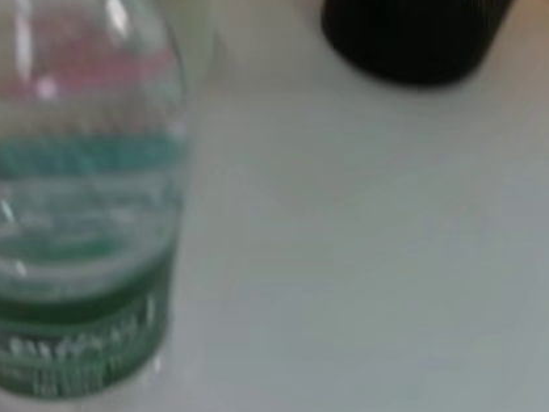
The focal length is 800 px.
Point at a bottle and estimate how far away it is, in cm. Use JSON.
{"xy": [414, 24], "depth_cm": 32.6}
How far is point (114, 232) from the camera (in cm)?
16.0
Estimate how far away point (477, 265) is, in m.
0.306
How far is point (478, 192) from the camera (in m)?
0.330
